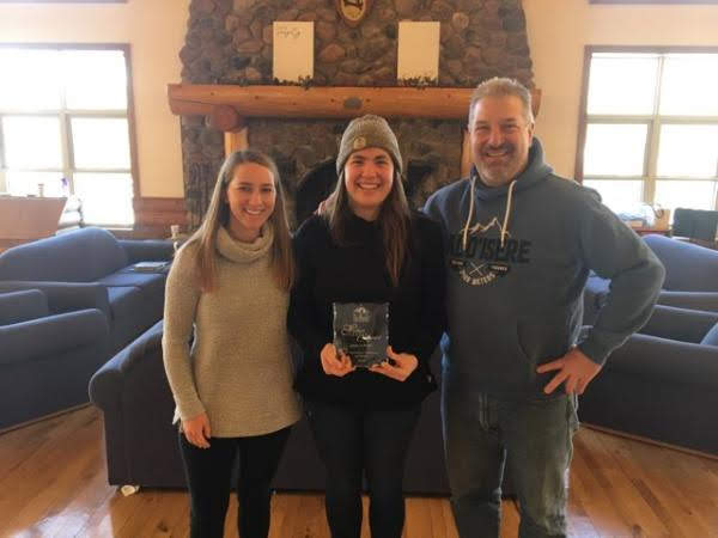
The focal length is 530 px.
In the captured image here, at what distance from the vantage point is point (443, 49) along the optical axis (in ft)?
15.8

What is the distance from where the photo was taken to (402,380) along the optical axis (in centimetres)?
129

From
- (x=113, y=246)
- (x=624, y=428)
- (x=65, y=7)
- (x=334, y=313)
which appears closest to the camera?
(x=334, y=313)

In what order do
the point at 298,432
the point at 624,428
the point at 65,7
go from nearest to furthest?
the point at 298,432
the point at 624,428
the point at 65,7

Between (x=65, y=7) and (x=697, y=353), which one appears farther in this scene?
(x=65, y=7)

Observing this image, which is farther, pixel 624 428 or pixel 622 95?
pixel 622 95

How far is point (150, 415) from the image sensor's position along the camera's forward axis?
6.59 feet

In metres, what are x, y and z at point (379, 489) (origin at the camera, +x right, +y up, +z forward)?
(0.05, -0.55, 1.33)

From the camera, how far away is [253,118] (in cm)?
489

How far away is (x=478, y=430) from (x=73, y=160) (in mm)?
5481

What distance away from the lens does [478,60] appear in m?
4.84

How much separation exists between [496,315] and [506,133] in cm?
44

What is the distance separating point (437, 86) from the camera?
15.2 feet

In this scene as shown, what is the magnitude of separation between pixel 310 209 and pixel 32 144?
3066mm

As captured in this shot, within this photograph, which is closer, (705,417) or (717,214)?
(705,417)

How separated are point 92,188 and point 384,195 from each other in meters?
5.18

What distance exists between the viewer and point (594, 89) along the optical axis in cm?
518

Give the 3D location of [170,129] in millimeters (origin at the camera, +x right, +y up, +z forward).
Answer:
(-1850, 1369, 5246)

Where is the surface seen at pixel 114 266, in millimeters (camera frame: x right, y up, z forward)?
(-1973, 24, 4309)

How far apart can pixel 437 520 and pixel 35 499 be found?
158cm

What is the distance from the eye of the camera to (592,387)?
2.63m

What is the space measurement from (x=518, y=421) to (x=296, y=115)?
3.91 metres

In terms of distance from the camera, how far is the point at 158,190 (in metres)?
5.36
